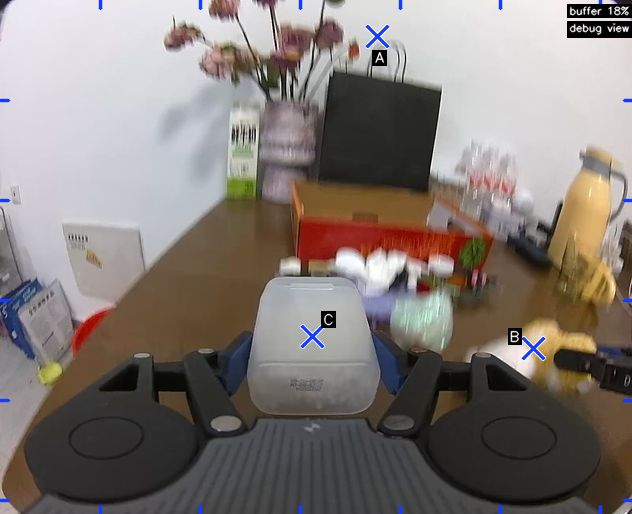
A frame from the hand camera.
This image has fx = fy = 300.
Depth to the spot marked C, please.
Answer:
Maybe 13 centimeters.
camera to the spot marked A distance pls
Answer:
About 56 centimeters.
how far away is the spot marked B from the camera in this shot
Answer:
Roughly 21 centimeters.
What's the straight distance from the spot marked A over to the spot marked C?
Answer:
Just about 76 centimeters.
